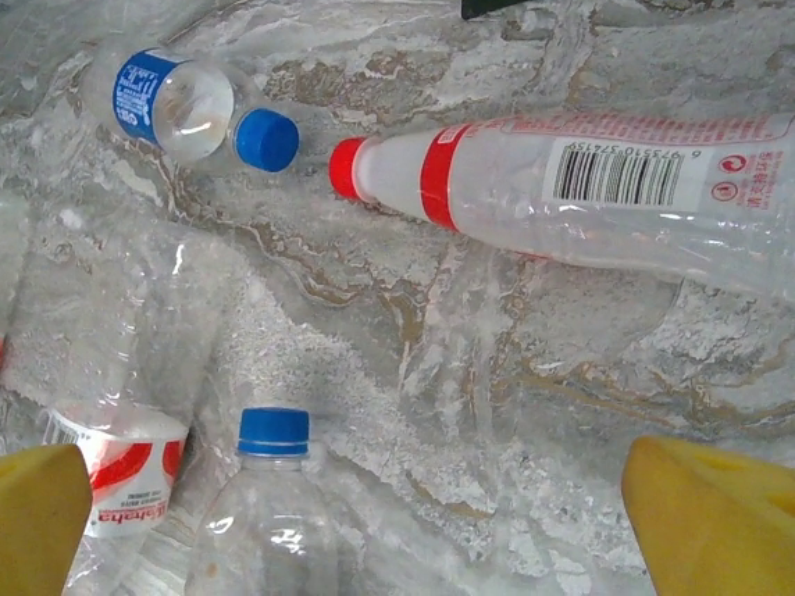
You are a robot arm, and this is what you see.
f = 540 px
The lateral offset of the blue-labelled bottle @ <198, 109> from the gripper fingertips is 3 inches to the left.
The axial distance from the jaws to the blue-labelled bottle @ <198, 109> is 9 inches.
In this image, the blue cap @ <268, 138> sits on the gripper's left.
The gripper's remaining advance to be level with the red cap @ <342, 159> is 7 inches.
